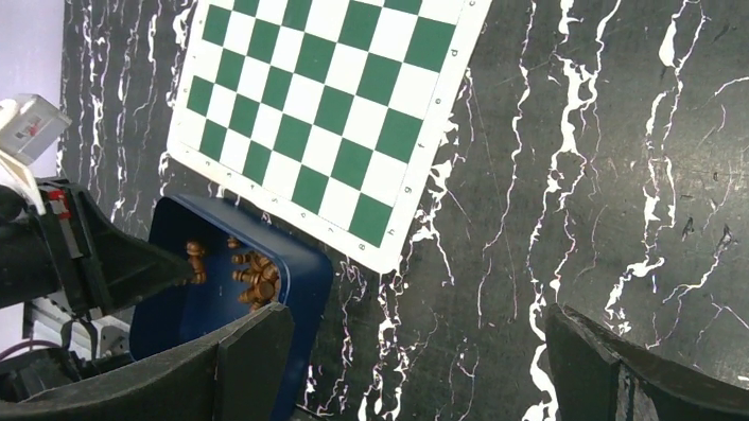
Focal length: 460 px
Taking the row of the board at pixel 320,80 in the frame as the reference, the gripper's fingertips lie below it.
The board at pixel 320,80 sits 33.1 centimetres from the gripper's fingertips.
